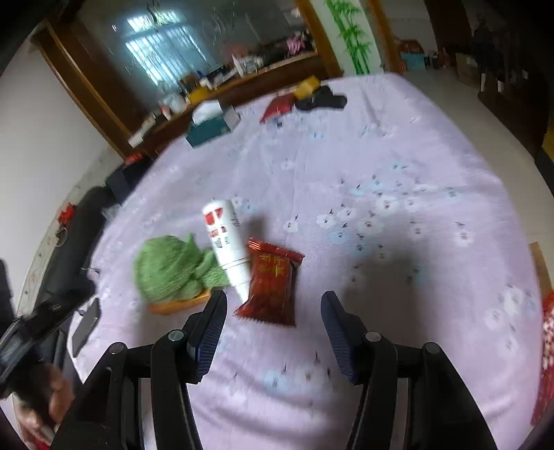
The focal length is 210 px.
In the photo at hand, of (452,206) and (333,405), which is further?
(452,206)

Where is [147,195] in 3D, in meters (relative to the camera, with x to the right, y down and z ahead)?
(-0.359, -0.126, 0.525)

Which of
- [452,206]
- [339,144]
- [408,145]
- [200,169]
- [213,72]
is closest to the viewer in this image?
[452,206]

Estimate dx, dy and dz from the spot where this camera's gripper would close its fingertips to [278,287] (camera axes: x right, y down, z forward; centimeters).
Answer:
(0.3, 0.1, 3.6)

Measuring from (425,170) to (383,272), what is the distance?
0.139 meters

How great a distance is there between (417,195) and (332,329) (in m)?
0.172

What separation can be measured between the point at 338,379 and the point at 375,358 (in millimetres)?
88

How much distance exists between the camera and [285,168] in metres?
0.299

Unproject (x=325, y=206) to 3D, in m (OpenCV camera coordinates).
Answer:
(0.057, -0.036, 0.226)

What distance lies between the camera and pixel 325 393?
12.1cm

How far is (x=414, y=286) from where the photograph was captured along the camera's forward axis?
0.450 ft

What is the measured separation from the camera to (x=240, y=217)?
10.87 inches

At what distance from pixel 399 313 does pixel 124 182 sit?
56.69 inches

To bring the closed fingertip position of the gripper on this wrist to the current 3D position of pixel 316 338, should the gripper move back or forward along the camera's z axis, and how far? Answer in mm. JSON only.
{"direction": "forward", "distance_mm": 22}

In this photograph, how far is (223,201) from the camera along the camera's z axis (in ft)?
0.606

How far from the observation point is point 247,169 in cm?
34.3

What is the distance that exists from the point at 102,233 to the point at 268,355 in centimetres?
145.5

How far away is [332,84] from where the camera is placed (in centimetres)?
46.0

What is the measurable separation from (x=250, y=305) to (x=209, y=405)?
111 millimetres

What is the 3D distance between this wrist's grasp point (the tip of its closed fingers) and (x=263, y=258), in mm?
53

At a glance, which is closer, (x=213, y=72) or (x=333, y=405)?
(x=333, y=405)

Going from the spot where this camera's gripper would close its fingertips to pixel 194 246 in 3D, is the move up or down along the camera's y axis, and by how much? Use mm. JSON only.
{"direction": "up", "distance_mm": 30}

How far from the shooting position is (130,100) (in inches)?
37.94

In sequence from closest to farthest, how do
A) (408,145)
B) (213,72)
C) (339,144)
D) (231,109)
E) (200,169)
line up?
(408,145) < (339,144) < (200,169) < (231,109) < (213,72)

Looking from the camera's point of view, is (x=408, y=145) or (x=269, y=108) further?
(x=269, y=108)

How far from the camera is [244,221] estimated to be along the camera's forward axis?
0.880 feet

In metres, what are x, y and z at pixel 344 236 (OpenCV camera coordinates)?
(0.068, -0.003, 0.194)
